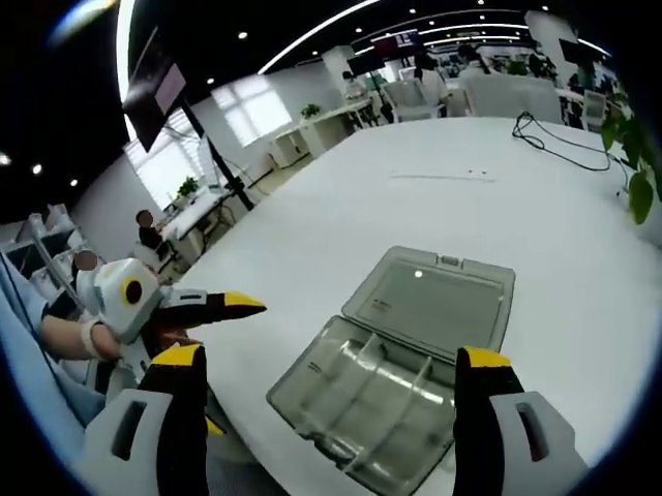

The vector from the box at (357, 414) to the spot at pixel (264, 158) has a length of 5.2 metres.
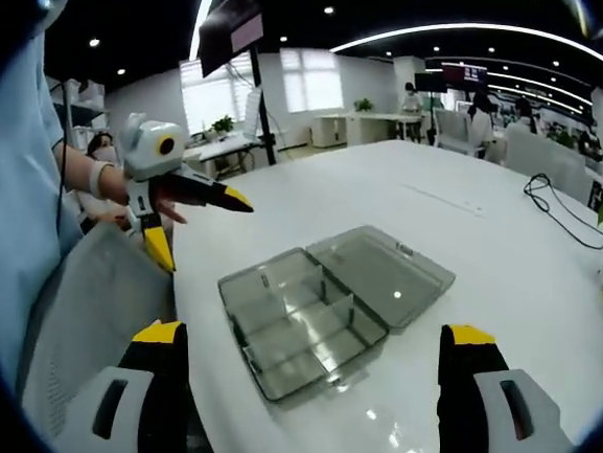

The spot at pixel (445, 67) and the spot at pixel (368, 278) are 2.8 metres apart.
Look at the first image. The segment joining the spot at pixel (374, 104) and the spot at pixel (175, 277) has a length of 4.5 metres.
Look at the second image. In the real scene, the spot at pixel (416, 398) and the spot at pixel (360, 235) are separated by 0.2 metres, point to point.
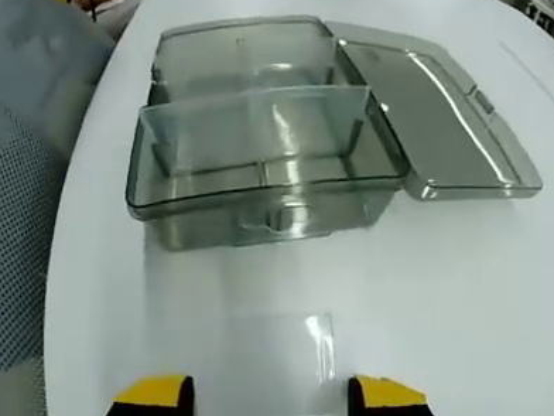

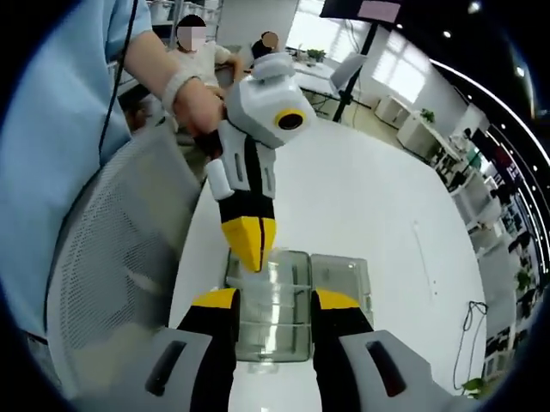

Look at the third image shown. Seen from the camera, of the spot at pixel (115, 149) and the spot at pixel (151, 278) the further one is the spot at pixel (115, 149).
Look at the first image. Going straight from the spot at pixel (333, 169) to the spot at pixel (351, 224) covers 0.4 metres.
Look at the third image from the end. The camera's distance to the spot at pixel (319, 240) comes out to 0.4 metres.
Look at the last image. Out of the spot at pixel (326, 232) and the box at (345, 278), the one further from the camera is the spot at pixel (326, 232).
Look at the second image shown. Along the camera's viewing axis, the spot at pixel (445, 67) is 1.6 metres out.
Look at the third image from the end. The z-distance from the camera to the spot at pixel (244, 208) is 0.3 metres.
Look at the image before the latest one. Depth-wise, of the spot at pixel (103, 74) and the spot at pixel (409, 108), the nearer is the spot at pixel (409, 108).
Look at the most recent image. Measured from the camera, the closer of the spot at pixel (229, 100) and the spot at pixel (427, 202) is the spot at pixel (229, 100).
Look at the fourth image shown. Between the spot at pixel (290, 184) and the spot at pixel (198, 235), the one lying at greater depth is the spot at pixel (290, 184).
